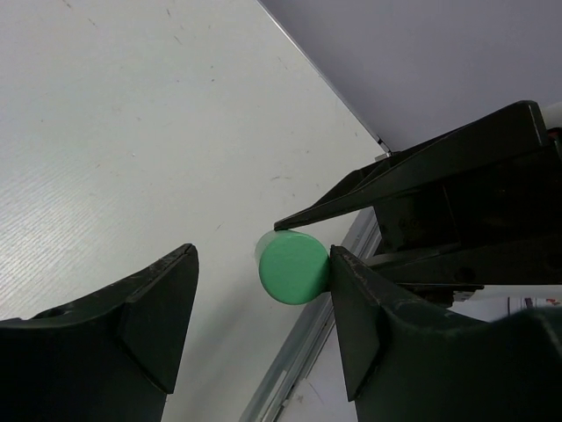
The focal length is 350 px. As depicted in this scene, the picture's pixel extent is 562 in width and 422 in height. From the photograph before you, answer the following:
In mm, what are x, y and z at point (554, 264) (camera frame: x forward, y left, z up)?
(137, -113, -20)

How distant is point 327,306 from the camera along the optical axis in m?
0.46

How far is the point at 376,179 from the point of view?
0.548ft

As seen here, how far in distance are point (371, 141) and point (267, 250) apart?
1.783 ft

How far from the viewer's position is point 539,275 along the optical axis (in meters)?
0.14

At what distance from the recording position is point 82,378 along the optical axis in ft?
0.20

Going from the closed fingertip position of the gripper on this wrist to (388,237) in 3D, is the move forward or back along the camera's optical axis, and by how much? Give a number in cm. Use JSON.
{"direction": "forward", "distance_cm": 6.4}

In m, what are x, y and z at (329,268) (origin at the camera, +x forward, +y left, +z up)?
(0.140, -0.023, -0.022)

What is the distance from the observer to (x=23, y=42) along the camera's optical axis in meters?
0.36

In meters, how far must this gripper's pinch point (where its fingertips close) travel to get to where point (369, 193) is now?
0.06

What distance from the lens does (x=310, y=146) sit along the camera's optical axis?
54.3cm

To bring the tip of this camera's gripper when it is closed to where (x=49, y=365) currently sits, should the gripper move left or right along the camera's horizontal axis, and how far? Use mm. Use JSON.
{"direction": "left", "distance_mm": 30}

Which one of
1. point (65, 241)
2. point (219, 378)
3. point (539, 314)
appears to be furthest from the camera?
point (219, 378)

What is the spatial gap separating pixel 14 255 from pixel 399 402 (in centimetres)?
35.3

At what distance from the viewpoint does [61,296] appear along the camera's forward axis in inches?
12.52

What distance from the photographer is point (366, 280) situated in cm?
10.0

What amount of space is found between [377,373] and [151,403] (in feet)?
0.20

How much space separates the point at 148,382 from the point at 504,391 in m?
0.08

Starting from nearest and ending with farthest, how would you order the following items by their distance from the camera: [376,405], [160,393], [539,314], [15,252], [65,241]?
1. [539,314]
2. [376,405]
3. [160,393]
4. [15,252]
5. [65,241]

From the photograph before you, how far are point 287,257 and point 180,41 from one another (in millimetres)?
435

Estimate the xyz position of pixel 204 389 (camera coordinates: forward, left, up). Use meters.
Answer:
(0.361, 0.074, -0.184)

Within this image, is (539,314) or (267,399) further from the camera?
(267,399)

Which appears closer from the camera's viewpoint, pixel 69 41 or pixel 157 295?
pixel 157 295

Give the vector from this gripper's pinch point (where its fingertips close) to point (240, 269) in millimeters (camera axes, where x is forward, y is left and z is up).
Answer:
(273, 37, -51)

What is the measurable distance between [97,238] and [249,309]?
18.7 cm

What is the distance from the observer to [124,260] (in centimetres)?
35.5
